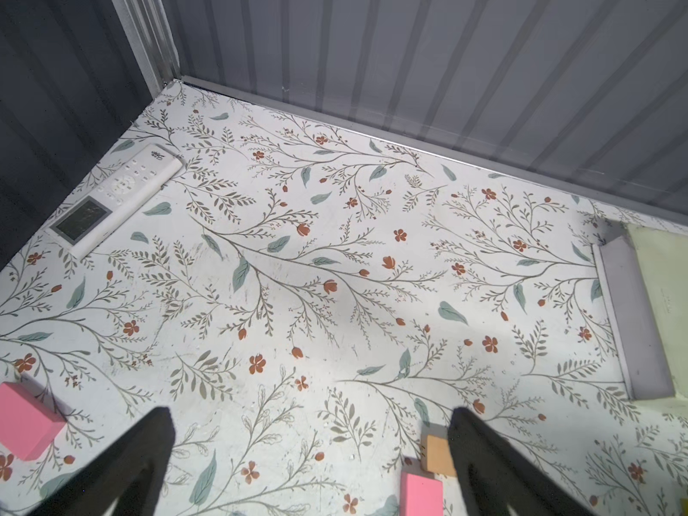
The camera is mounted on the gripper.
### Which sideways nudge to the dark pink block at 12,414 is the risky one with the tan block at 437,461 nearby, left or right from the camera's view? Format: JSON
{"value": "right"}

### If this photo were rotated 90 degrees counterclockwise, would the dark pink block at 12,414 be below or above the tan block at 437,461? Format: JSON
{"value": "below"}

